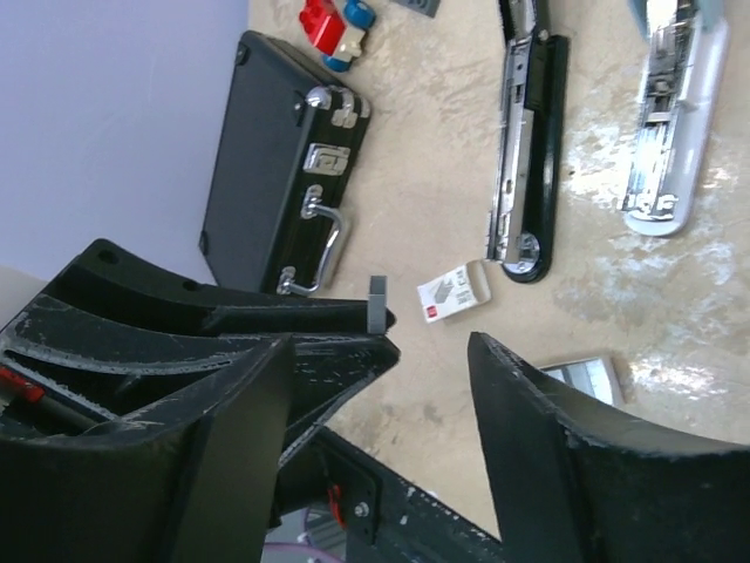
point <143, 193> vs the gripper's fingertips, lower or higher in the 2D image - higher
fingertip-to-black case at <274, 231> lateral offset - 4.2in to the left
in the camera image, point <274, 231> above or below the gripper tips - above
